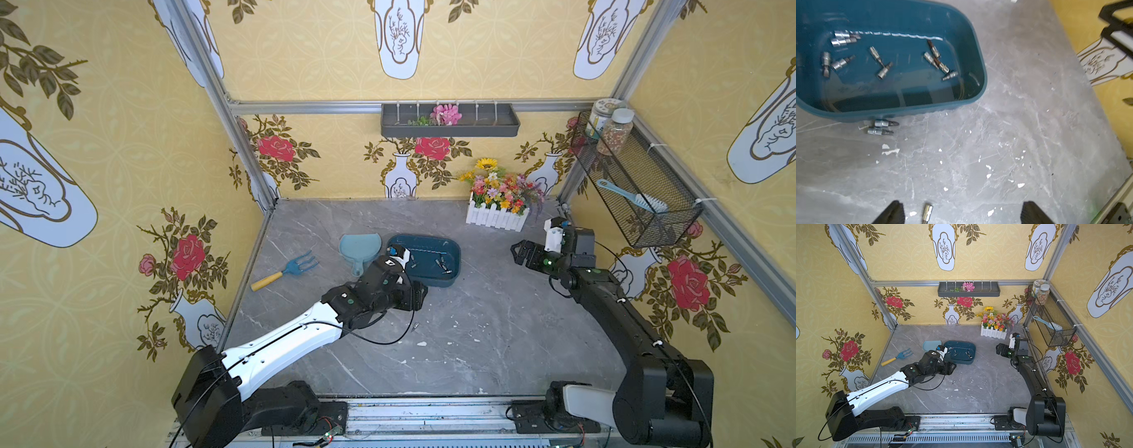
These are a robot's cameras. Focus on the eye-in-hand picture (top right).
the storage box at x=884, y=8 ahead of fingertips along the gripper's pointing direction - 23.2 centimeters
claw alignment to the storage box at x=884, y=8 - 11.4 centimeters left, then 10.9 centimeters up
